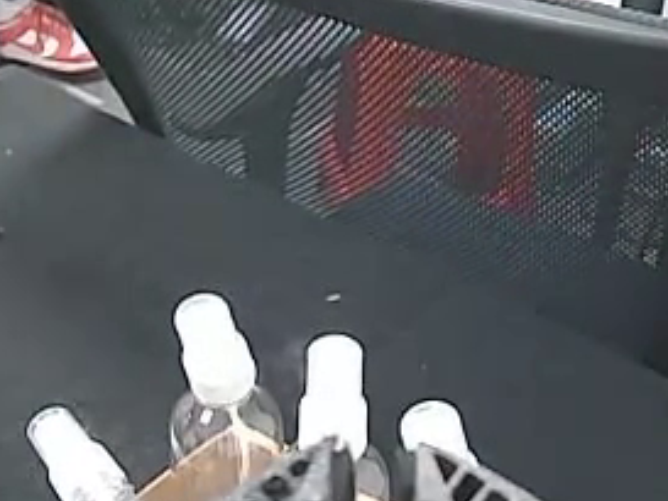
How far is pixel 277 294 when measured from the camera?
0.575 meters

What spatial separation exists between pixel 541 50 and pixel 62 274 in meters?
0.294

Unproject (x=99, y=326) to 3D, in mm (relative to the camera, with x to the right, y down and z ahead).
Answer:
(-115, 38, 559)

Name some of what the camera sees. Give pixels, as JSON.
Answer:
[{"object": "black mesh chair", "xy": [412, 111]}]

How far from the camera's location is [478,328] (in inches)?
21.63

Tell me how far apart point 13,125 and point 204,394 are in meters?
0.420

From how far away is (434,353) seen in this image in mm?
535

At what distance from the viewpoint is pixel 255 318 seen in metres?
0.559

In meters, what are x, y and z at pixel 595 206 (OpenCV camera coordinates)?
(0.117, -0.020, 0.488)

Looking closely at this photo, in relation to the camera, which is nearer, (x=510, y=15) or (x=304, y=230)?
(x=510, y=15)

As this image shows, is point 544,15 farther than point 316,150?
No

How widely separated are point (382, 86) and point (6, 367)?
0.723ft

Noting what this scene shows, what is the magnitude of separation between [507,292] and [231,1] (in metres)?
0.200

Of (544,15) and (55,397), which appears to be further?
(55,397)

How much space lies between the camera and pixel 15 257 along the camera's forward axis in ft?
1.979

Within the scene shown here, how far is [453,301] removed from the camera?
565 millimetres

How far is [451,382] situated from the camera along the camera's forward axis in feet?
1.706

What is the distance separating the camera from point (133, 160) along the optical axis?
2.223 ft
